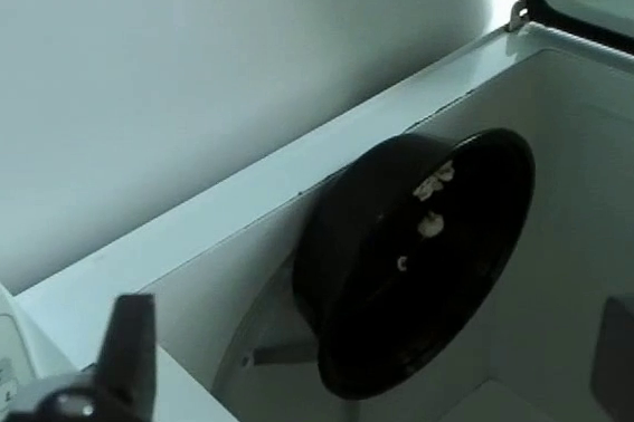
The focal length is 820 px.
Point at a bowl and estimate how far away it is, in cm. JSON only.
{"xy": [423, 283], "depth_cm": 54.7}
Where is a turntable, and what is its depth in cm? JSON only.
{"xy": [270, 353], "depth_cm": 52.1}
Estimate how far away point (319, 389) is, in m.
0.585
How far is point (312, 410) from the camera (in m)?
0.595
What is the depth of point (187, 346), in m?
0.467
